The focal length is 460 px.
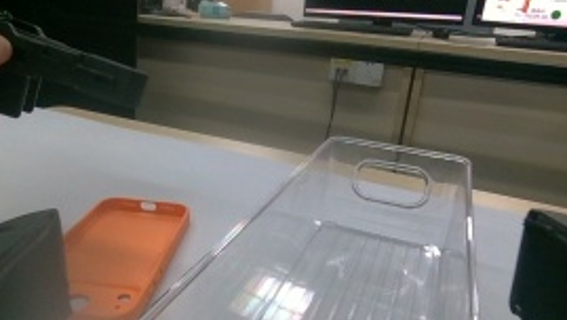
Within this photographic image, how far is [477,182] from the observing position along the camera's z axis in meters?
1.549

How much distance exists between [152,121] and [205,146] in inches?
56.20

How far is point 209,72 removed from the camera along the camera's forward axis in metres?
1.740

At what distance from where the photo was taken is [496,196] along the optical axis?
1.728 feet

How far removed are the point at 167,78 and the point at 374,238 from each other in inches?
62.57

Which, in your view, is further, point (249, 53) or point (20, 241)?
point (249, 53)

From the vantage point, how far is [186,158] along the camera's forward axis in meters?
0.499

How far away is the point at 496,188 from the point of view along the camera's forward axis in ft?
5.036

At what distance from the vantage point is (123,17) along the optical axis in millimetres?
1416

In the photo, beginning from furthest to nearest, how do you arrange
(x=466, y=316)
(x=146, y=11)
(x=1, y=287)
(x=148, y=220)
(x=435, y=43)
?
(x=146, y=11)
(x=435, y=43)
(x=148, y=220)
(x=466, y=316)
(x=1, y=287)

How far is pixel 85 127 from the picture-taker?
572 millimetres

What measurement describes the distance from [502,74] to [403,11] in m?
0.831

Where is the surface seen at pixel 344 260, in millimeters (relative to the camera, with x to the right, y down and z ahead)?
(43, 71, 325)

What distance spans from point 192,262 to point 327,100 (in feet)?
4.446

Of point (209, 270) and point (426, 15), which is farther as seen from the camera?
point (426, 15)

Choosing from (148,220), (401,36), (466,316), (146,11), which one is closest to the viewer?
(466,316)

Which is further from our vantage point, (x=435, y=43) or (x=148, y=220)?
(x=435, y=43)

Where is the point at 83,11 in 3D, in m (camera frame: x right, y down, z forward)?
(-0.637, -0.472, 1.438)

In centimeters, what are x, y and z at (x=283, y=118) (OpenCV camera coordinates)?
(-0.4, -14.7, 168.9)

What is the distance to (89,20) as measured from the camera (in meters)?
1.439

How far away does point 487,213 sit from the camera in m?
0.426

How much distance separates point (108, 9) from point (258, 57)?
0.524 m

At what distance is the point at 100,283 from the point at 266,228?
0.116 meters
